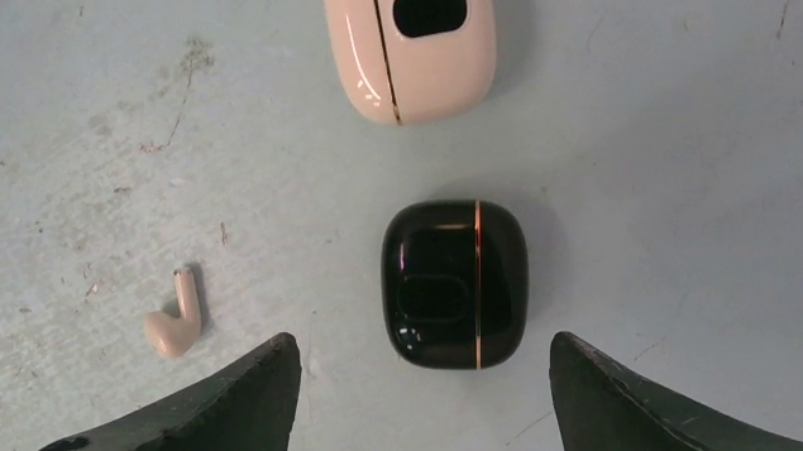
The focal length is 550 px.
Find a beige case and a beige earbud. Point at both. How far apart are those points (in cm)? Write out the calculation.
Beige case: pixel (417, 80), depth ≈ 14.4 cm
Beige earbud: pixel (172, 332), depth ≈ 18.4 cm
Offset in the image plane ≈ 11.0 cm
Depth offset = 18.4 - 14.4 = 4.0 cm
Straight-line distance = √(offset in the image plane² + depth offset²) = √(11.0² + 4.0²) = 11.7 cm
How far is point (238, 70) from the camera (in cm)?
16.9
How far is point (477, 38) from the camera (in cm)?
14.1
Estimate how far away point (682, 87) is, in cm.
16.1
